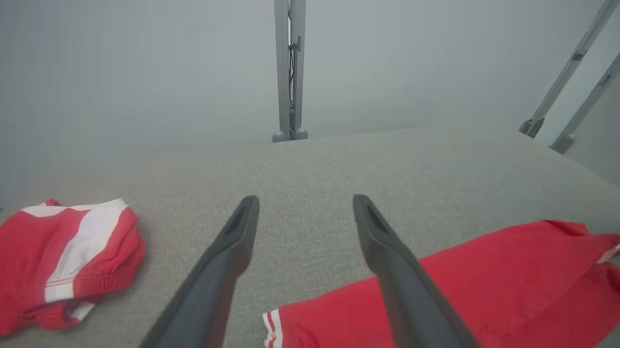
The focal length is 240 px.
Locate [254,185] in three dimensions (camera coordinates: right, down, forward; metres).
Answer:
(-0.083, 0.000, 0.356)

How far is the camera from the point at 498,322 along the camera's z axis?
212 millimetres

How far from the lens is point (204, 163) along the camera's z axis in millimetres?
404

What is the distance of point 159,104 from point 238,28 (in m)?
0.281

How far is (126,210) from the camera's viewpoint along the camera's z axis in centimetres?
26.2

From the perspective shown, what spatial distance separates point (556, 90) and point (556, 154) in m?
0.704

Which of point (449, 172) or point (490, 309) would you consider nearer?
point (490, 309)

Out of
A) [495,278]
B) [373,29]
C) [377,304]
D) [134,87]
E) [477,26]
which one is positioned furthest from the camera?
[477,26]

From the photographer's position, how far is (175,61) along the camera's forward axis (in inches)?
21.95

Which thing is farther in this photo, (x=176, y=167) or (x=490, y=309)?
(x=176, y=167)

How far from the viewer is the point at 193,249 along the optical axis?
10.64 inches

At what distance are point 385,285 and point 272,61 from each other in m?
0.658

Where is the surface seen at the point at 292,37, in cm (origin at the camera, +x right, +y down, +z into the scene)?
(-4.6, -37.6, 59.8)

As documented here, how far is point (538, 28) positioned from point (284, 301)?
1.112 meters

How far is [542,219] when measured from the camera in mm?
309

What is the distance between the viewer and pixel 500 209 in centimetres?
33.8

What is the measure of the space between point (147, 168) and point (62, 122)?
16.59 inches

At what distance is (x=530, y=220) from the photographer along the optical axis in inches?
12.82

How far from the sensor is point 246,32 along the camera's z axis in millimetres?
557

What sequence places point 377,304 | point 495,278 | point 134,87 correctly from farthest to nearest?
point 134,87 > point 495,278 > point 377,304

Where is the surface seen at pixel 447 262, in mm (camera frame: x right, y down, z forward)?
(150, 84, 258)

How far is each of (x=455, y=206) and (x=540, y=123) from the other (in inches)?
42.43

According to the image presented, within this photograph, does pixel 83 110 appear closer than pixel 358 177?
No
